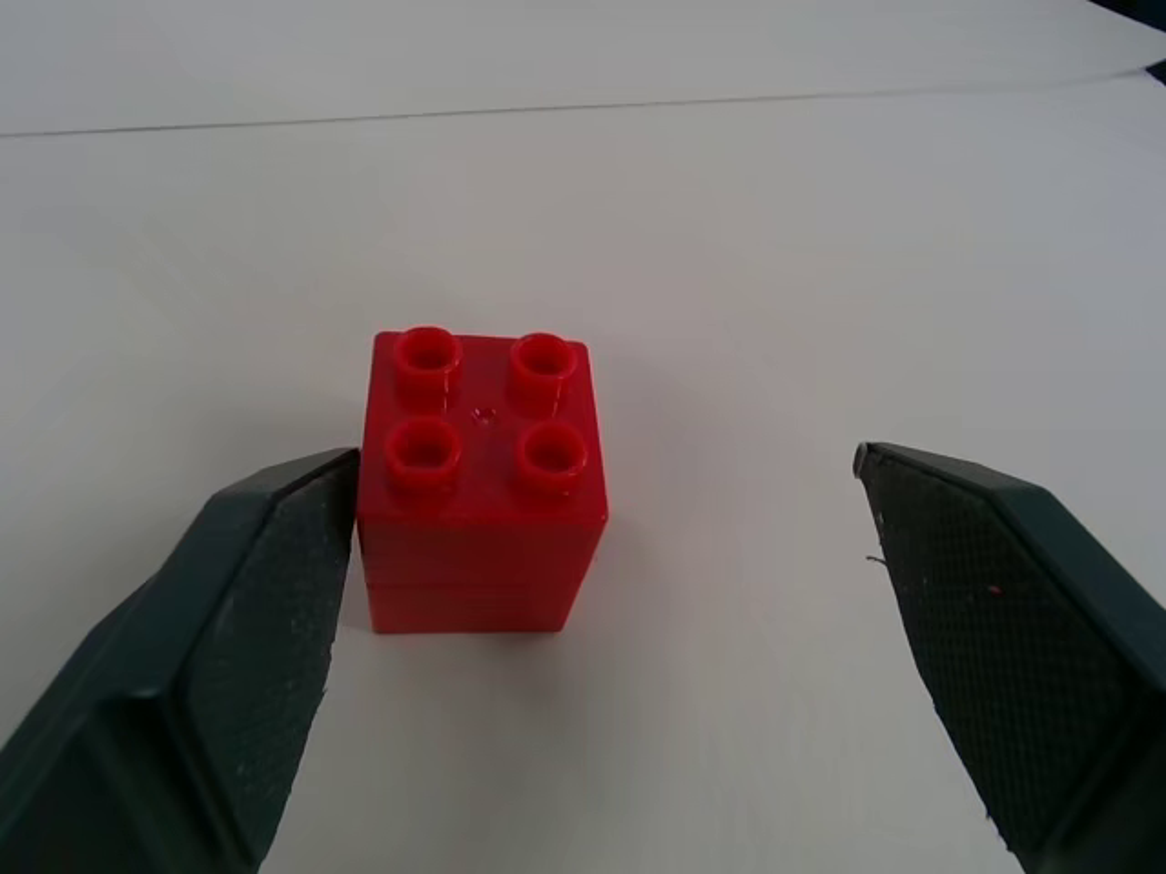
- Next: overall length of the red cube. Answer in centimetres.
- 4.9 cm
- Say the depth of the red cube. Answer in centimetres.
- 9.3 cm
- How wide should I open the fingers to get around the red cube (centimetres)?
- 3.1 cm
